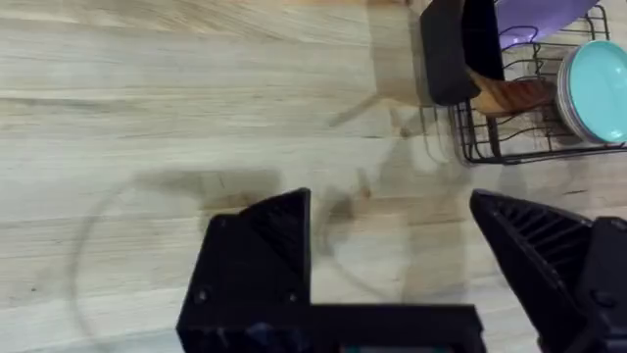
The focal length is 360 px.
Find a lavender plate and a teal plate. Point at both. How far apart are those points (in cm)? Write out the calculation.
Lavender plate: pixel (530, 19), depth ~ 56.9 cm
Teal plate: pixel (600, 63), depth ~ 62.0 cm
Offset across the image ~ 16.1 cm
Depth offset = 62.0 - 56.9 = 5.1 cm
Straight-line distance = sqrt(offset across the image**2 + depth offset**2) = sqrt(16.1**2 + 5.1**2) = 16.9 cm
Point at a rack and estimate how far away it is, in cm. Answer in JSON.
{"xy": [527, 137], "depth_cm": 61.7}
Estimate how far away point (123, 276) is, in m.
0.418
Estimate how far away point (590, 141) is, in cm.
59.0
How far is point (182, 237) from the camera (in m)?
0.441
